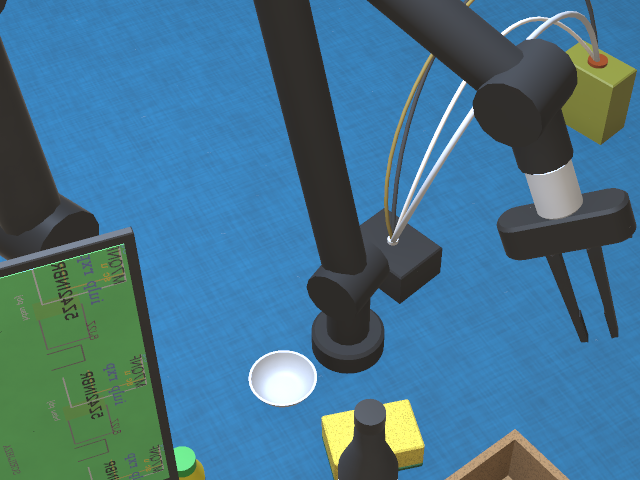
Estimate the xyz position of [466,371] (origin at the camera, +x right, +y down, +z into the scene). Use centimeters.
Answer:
(17.6, 15.8, 143.2)

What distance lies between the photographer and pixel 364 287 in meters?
1.336

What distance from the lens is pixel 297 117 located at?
1194 millimetres

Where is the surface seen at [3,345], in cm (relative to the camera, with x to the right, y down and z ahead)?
(-25.3, 8.4, 95.3)

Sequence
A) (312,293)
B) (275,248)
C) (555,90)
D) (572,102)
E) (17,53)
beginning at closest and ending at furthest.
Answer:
(555,90)
(312,293)
(275,248)
(572,102)
(17,53)

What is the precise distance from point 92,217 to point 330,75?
1.810 feet

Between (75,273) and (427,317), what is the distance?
25.72 inches

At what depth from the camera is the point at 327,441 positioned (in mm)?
1325

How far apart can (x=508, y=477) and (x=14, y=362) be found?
0.603 meters

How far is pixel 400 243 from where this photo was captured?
1.506 metres

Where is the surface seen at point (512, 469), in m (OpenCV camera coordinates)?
(0.212, 0.253, 1.314)

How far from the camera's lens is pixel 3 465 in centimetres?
106.1

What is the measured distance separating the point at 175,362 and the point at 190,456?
221 millimetres

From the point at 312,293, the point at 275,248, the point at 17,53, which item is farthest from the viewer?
the point at 17,53

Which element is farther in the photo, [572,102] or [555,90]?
[572,102]

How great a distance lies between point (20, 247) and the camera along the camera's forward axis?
4.459 feet

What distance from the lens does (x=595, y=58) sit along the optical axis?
1.642 m

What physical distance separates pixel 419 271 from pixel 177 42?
62.4 cm

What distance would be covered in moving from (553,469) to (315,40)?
0.510 metres

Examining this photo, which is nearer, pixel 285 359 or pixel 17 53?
pixel 285 359

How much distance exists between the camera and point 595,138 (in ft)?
5.572

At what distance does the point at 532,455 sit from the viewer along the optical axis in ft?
4.143

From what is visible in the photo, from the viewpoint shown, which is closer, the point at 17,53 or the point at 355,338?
the point at 355,338
